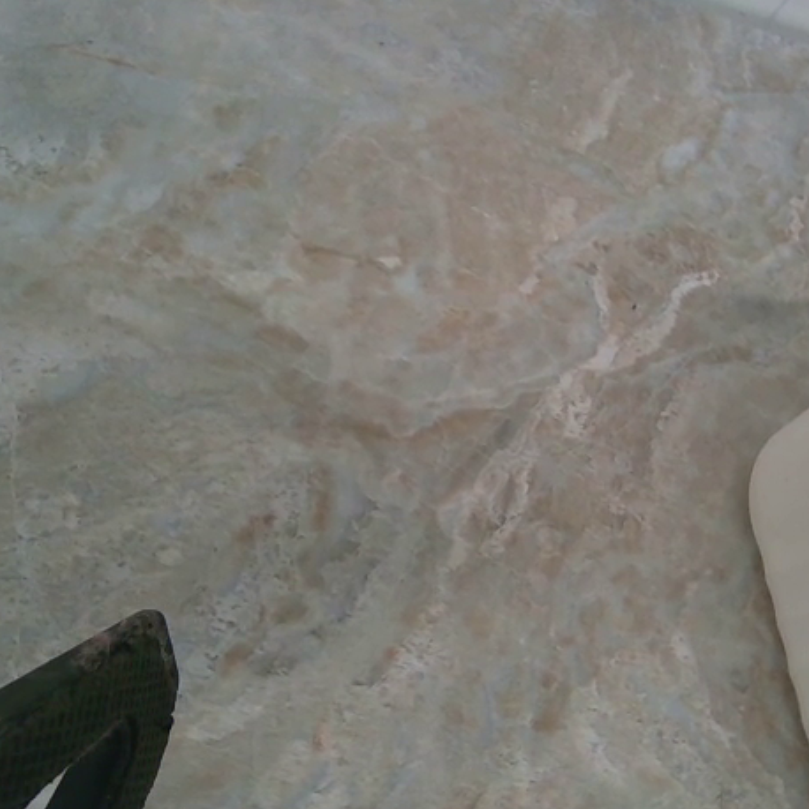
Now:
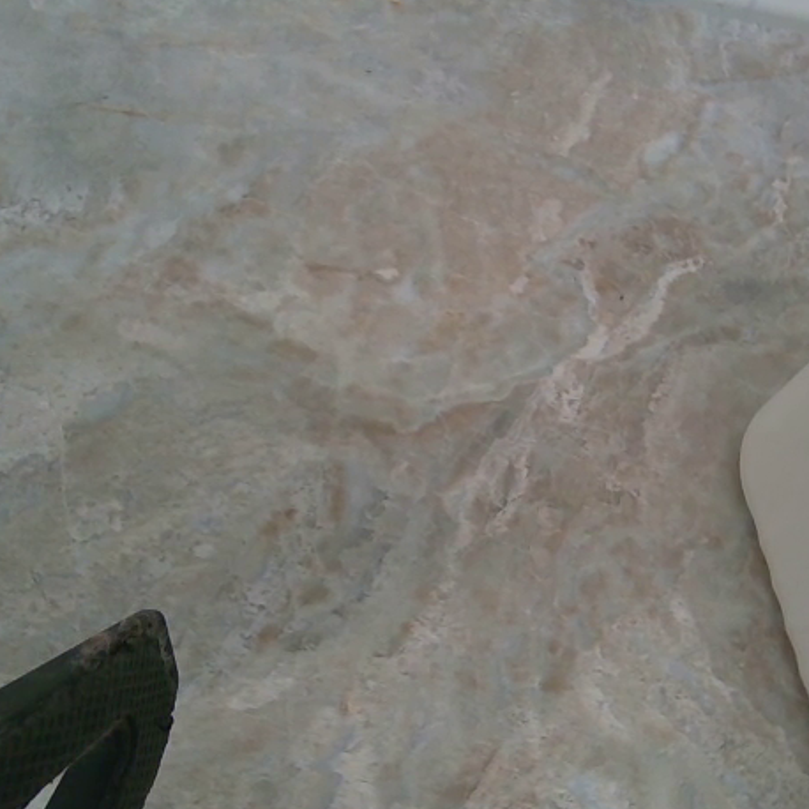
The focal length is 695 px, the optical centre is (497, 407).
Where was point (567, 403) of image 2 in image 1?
[573, 416]
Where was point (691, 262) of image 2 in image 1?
[706, 275]
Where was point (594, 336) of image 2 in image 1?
[604, 346]
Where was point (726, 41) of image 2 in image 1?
[749, 50]
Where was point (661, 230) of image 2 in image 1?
[677, 239]
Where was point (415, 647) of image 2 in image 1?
[399, 676]
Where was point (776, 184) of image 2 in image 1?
[793, 201]
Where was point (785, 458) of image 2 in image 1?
[803, 492]
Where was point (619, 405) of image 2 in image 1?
[626, 421]
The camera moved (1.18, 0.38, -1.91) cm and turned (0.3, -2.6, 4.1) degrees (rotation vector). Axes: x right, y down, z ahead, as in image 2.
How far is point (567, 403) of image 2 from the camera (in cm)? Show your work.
In image 1: (573, 416)
Lens distortion: small
Without the rotation = (573, 416) rotated by (-0.3, 2.6, -4.1) degrees = (606, 413)
Disparity in x = 606 − 567 = 39 px
Pixels from centre = 606 − 497 = 109 px
Depth = (focal length × move right − pixels from centre × move ahead) ÷ disparity = (695 × 1.18 − 109 × (-1.91)) ÷ 39 = (820.1 − (-208.19)) ÷ 39 = 1028.29 ÷ 39 = 26.4 cm
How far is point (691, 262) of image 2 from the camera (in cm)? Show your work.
In image 1: (706, 275)
Lens distortion: small
Without the rotation = (706, 275) rotated by (-0.3, 2.6, -4.1) degrees = (731, 261)
Disparity in x = 731 − 691 = 40 px
Pixels from centre = 731 − 497 = 234 px
Depth = (focal length × move right − pixels from centre × move ahead) ÷ disparity = (695 × 1.18 − 234 × (-1.91)) ÷ 40 = (820.1 − (-446.94)) ÷ 40 = 1267.04 ÷ 40 = 31.7 cm
